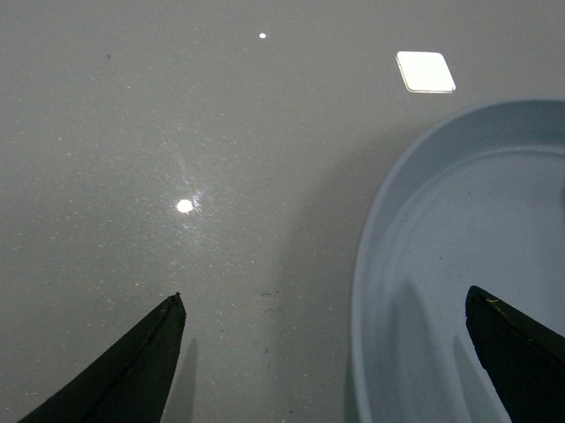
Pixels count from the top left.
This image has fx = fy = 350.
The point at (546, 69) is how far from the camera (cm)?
19.9cm.

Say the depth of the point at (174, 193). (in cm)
13.9cm.

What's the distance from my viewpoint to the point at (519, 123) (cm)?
15.2cm.

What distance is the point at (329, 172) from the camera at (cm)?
15.0cm.

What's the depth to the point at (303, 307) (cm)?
12.4cm.

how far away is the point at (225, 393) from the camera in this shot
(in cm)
11.0cm.

